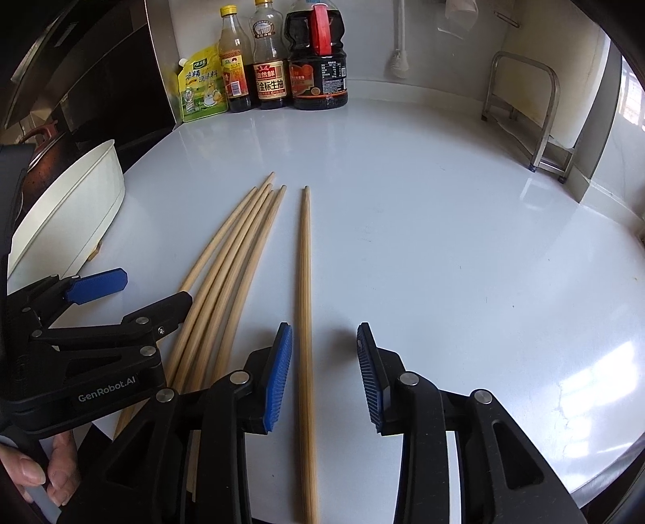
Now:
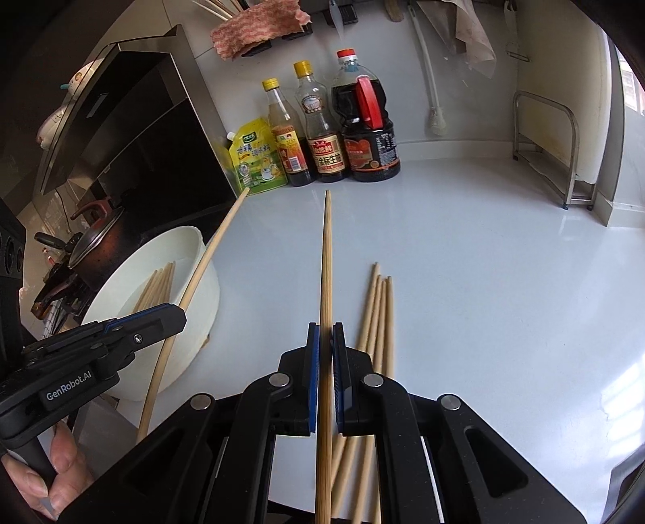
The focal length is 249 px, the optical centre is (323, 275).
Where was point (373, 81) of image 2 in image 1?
[331, 11]
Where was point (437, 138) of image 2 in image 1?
[398, 81]
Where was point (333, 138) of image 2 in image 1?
[279, 63]
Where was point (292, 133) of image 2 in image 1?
[238, 57]
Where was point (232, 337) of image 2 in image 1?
[116, 248]
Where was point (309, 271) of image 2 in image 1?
[206, 182]
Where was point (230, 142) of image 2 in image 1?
[180, 68]
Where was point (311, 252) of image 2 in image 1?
[216, 165]
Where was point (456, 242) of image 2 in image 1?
[383, 165]
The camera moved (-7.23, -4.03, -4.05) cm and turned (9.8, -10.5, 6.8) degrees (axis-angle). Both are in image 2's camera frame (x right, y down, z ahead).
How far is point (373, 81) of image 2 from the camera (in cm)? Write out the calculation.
In image 1: (331, 11)
Lens distortion: too large to triangulate
Depth by eye ≈ 31.6 cm
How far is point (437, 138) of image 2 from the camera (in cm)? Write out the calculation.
In image 1: (398, 81)
Lens distortion: too large to triangulate
Depth by eye ≈ 43.0 cm
